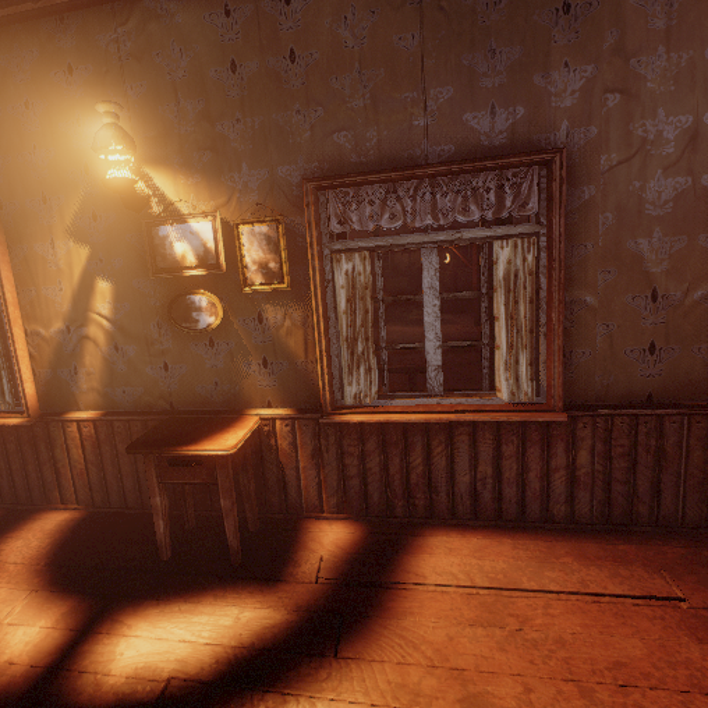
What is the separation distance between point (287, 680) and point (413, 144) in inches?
119

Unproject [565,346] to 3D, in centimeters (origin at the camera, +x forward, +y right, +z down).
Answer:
(299, 134, -6)

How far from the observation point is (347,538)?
126 inches

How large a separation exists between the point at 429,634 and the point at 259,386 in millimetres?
1847

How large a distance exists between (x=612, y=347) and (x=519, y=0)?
2.13 meters

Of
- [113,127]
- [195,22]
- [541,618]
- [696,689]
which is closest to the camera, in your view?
[696,689]

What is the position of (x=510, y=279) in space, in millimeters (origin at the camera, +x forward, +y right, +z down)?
(2876, 970, -476)

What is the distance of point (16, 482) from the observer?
12.1ft

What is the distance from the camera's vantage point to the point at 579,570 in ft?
9.16

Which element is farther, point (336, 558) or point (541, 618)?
point (336, 558)

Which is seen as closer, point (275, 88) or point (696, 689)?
point (696, 689)

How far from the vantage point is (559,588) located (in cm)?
266

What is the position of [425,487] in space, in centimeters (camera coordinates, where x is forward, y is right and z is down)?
(327, 49, 94)

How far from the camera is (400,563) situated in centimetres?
291

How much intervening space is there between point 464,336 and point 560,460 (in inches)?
474

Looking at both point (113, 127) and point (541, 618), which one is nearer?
point (541, 618)

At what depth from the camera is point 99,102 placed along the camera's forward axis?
9.62 feet

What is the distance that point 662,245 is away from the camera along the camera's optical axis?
9.17 ft

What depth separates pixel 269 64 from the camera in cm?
277

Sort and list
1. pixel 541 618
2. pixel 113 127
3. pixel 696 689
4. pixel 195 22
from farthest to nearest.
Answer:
pixel 113 127, pixel 195 22, pixel 541 618, pixel 696 689

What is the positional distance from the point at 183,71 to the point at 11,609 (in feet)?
11.8

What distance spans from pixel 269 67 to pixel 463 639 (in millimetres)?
3492

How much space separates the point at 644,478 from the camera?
3.09m
